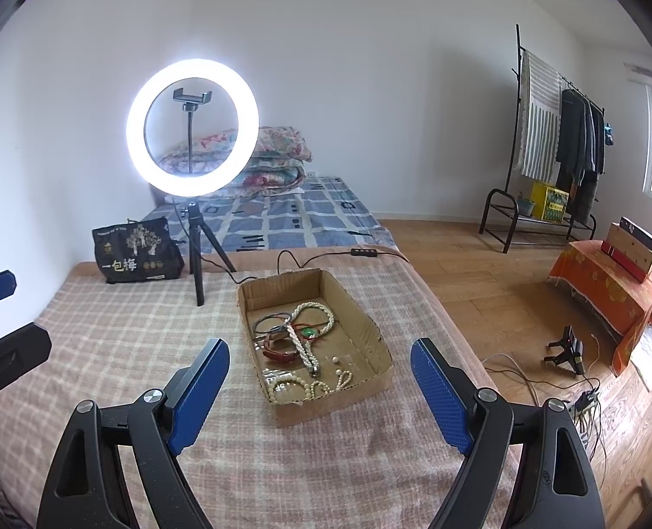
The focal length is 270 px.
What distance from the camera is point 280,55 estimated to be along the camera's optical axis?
124.4cm

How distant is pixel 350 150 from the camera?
1.625 meters

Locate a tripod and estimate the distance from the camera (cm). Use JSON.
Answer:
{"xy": [195, 258], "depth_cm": 49.1}

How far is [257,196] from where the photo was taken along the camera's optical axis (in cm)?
119.3

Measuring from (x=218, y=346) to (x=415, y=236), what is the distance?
169.3 cm

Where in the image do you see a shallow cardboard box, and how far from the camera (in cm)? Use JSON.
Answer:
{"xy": [368, 327], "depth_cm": 38.6}

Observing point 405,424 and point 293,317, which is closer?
point 405,424

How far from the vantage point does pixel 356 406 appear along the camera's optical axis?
0.318 meters

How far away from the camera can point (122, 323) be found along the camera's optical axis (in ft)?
1.344

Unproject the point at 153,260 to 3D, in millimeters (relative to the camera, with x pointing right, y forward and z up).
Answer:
(-402, 529, 11)

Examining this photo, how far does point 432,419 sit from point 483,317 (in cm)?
84.4

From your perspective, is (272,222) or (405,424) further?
(272,222)

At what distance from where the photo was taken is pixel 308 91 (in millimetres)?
1396

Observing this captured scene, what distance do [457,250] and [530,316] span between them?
2.158ft

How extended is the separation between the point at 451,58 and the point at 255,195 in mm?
1666

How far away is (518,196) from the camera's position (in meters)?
1.544

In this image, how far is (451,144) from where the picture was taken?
1642 millimetres

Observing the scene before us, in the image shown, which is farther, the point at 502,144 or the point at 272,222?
the point at 502,144

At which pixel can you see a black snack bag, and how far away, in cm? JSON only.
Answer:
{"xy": [135, 251], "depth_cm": 51.4}

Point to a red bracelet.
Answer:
(281, 355)

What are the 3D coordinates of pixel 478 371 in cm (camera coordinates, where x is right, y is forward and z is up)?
(25.5, 36.5, -17.6)

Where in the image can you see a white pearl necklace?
(330, 318)
